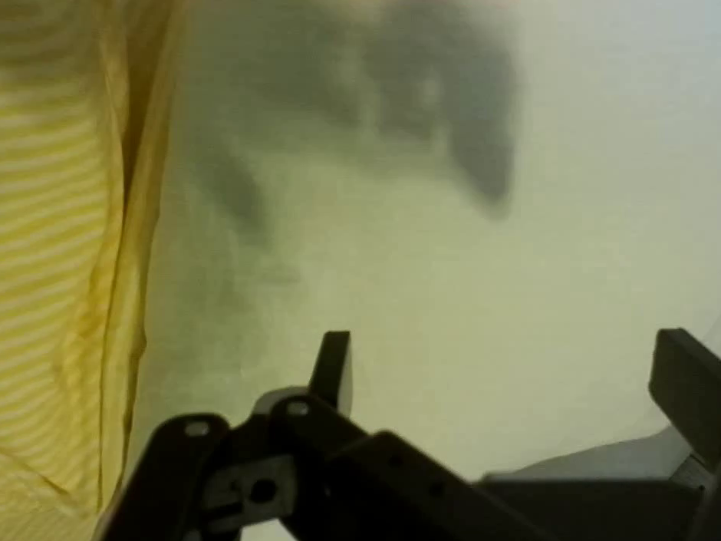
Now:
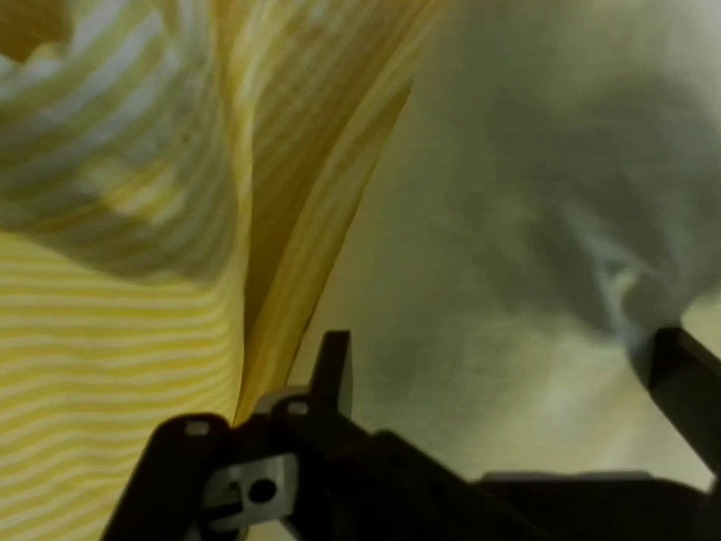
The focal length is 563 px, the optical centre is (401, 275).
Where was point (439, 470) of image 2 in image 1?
on the gripper
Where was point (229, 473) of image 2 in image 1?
on the gripper
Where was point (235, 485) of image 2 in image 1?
on the gripper
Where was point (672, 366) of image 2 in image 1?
on the gripper
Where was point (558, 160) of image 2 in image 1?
out of view
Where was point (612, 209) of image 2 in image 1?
out of view
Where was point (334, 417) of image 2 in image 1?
on the gripper
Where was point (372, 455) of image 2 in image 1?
on the gripper
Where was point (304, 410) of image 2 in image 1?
on the gripper
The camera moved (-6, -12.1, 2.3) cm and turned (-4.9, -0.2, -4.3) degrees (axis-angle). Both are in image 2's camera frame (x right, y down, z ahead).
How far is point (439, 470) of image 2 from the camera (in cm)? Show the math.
Match in image 1: it moves with the camera, so can't triangulate
Estimated depth ≈ 8.8 cm
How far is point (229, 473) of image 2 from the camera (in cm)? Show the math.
Match in image 1: it moves with the camera, so can't triangulate
Estimated depth ≈ 10.7 cm
